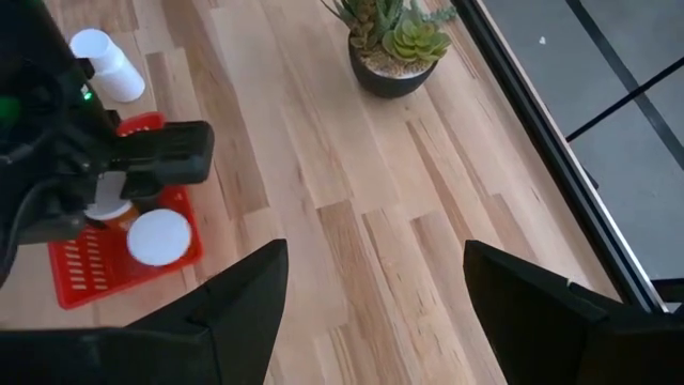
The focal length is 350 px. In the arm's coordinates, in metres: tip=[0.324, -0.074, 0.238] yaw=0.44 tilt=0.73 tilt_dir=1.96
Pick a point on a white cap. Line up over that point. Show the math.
White cap: pixel (159, 235)
Spot straight below the gripper: (347, 304)
Gap right in the image ≈ -0.157 m
Gap up in the image ≈ 0.047 m
Image right, in the arm's axes = (cos(yaw), sin(yaw)) = (cos(0.44), sin(0.44)) = (0.905, 0.426)
Image up, in the arm's axes = (-sin(yaw), cos(yaw)) = (-0.426, 0.905)
Move = gap right × image right + gap up × image up = -0.157 × (0.905, 0.426) + 0.047 × (-0.426, 0.905) = (-0.162, -0.024) m
New position = tip + move = (0.324, -0.074) + (-0.162, -0.024) = (0.162, -0.098) m
Distance to move = √((-0.162)² + (-0.024)²) = 0.164 m
Lined up already (within 0.02 m)? 0.164 ≥ 0.02, so no
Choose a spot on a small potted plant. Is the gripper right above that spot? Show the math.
Small potted plant: pixel (391, 41)
Spot straight below the gripper: (347, 304)
Gap right in the image ≈ 0.042 m
Gap up in the image ≈ 0.256 m
Image right, in the arm's axes = (cos(yaw), sin(yaw)) = (cos(0.44), sin(0.44)) = (0.905, 0.426)
Image up, in the arm's axes = (-sin(yaw), cos(yaw)) = (-0.426, 0.905)
Move = gap right × image right + gap up × image up = 0.042 × (0.905, 0.426) + 0.256 × (-0.426, 0.905) = (-0.071, 0.250) m
New position = tip + move = (0.324, -0.074) + (-0.071, 0.250) = (0.253, 0.176) m
Distance to move = √((-0.071)² + 0.250²) = 0.260 m
Lined up (within 0.02 m)? 0.260 ≥ 0.02, so no
